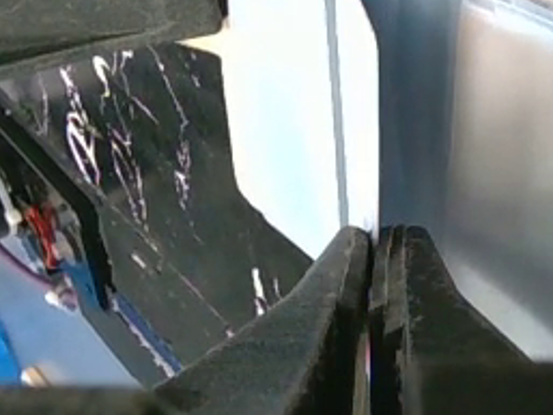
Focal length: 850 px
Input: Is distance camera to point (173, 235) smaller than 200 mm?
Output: No
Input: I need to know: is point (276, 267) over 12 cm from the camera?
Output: Yes
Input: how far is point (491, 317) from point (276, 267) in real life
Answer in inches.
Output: roughly 3.8 in
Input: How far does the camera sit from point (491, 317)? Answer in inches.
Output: Approximately 6.6 in.
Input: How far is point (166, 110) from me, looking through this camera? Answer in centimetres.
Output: Close to 27.5 cm.
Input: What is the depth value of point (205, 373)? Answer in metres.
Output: I'd say 0.083 m.
